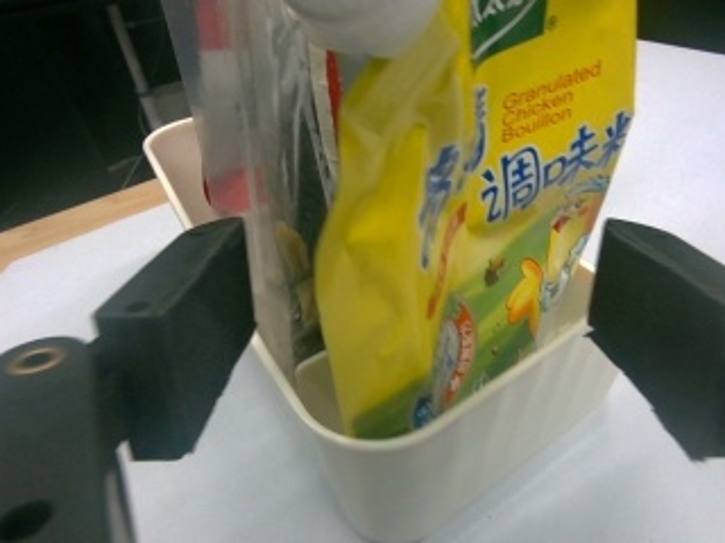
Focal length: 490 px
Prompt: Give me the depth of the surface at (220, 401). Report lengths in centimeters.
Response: The surface at (220, 401) sits about 24.3 centimeters away.

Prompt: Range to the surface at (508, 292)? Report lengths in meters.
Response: About 0.167 meters from the camera.

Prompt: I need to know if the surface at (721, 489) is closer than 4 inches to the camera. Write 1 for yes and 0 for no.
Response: 0

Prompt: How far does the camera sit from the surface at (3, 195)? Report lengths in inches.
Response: Roughly 61.3 inches.

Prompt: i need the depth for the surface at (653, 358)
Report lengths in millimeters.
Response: Somewhere near 86 millimeters.

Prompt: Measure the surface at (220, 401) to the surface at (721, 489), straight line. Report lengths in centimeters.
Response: The distance is about 21.7 centimeters.

